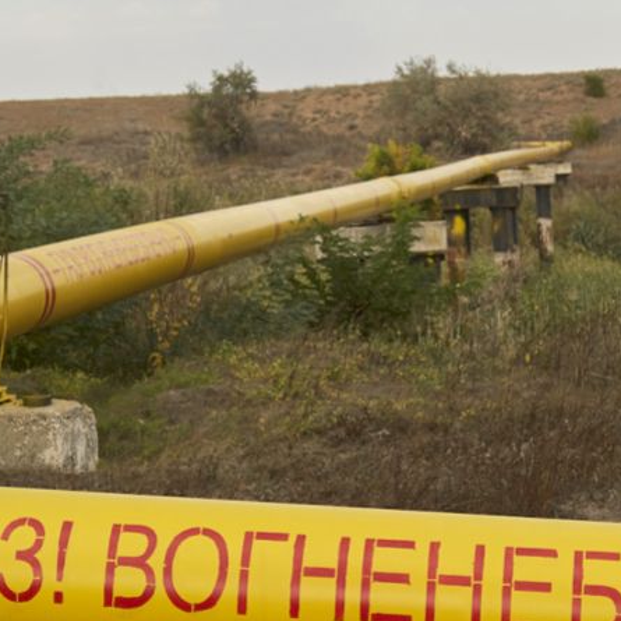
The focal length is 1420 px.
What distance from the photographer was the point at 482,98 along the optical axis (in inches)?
1522

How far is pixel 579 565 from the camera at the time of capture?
3.60 m

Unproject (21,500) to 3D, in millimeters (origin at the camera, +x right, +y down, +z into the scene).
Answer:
(-803, 527, 3989)

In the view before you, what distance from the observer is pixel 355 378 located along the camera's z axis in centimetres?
972

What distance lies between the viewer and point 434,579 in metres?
3.65

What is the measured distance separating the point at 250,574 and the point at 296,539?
5.9 inches

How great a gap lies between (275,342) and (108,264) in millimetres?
2027

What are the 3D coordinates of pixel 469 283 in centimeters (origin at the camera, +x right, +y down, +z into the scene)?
(141, -24, 1257)

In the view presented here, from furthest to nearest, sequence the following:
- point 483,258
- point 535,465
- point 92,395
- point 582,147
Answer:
point 582,147 > point 483,258 > point 92,395 > point 535,465

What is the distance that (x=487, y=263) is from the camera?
16.6 meters

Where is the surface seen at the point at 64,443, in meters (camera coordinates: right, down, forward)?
(-1.37, 0.74, 7.98)

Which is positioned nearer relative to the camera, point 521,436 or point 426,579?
point 426,579

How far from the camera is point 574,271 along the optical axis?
14.9 meters

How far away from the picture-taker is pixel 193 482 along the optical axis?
24.6 ft

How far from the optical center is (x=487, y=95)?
127 feet

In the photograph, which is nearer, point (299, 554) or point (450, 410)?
point (299, 554)

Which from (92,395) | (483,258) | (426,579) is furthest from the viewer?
(483,258)

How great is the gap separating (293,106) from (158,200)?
36.6 m

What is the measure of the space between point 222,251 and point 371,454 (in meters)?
4.30

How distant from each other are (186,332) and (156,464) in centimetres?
444

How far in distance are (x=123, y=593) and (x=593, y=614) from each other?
4.02 ft

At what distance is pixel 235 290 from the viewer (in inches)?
545

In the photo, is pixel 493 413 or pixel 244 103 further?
pixel 244 103
